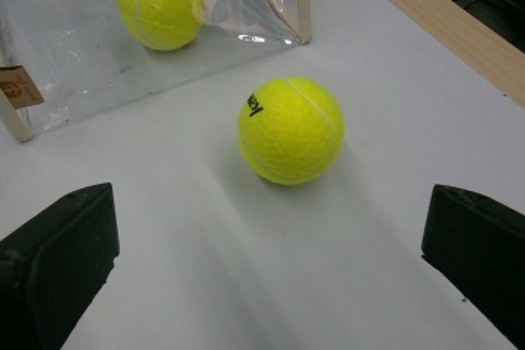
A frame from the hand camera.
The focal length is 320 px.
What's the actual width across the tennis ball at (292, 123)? 60 mm.
